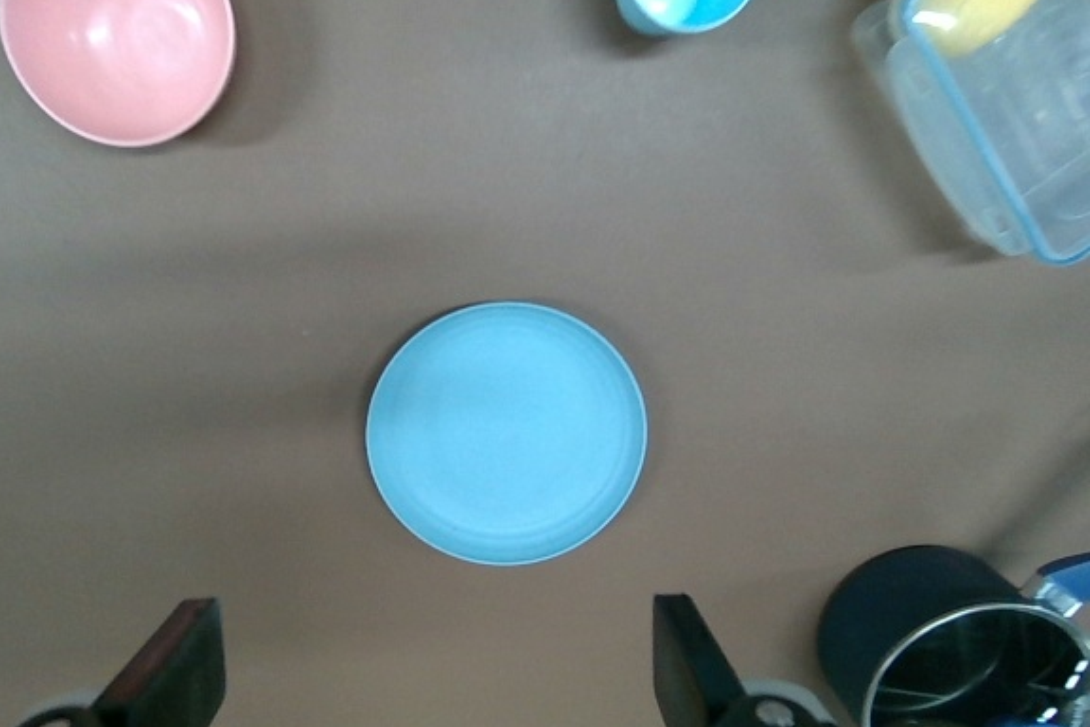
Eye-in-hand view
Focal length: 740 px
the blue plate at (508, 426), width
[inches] Around 8.0 inches.
